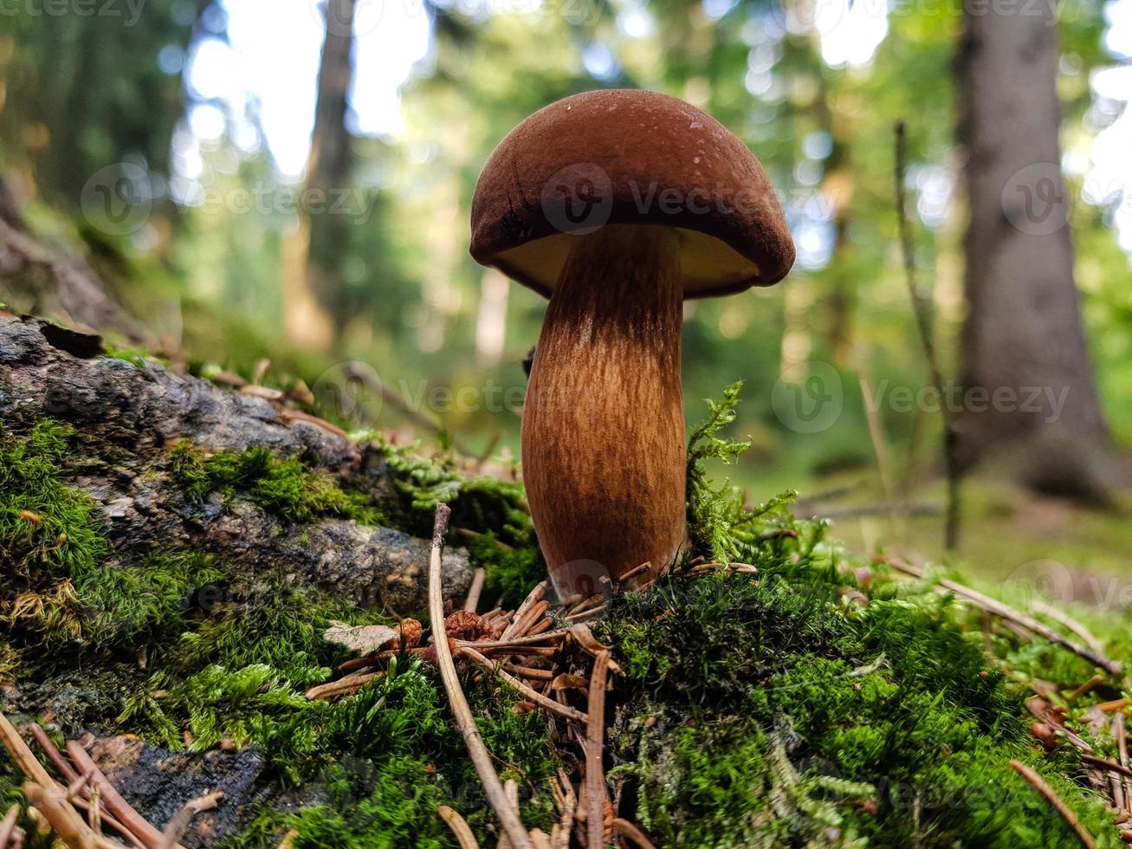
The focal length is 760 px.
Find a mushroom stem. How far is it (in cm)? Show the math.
Location: (608, 412)
Endpoints: (591, 593), (622, 225)
Apparent size = sqrt((622 - 591)**2 + (593 - 225)**2) = 369 px
Real size ~ 6.9 cm
Depth = focal length * real size / apparent size = 760 * 6.9 / 369 = 14.2 cm
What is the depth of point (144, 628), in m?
0.11
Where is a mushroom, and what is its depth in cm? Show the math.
Location: (617, 307)
Endpoints: (597, 589), (637, 93)
Apparent size = sqrt((637 - 597)**2 + (589 - 93)**2) = 498 px
Real size ~ 9.1 cm
Depth = focal length * real size / apparent size = 760 * 9.1 / 498 = 13.9 cm
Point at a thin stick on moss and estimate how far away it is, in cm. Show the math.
Location: (1012, 617)
Endpoints: (885, 560), (1121, 667)
Apparent size = sqrt((1121 - 885)**2 + (667 - 560)**2) = 259 px
Real size ~ 5.4 cm
Depth = focal length * real size / apparent size = 760 * 5.4 / 259 = 15.8 cm
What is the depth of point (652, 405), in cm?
14.3
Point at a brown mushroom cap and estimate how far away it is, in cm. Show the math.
Location: (630, 187)
Endpoints: (480, 176), (781, 207)
Apparent size = sqrt((781 - 480)**2 + (207 - 176)**2) = 303 px
Real size ~ 5.1 cm
Depth = focal length * real size / apparent size = 760 * 5.1 / 303 = 12.8 cm
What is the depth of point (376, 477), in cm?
15.9
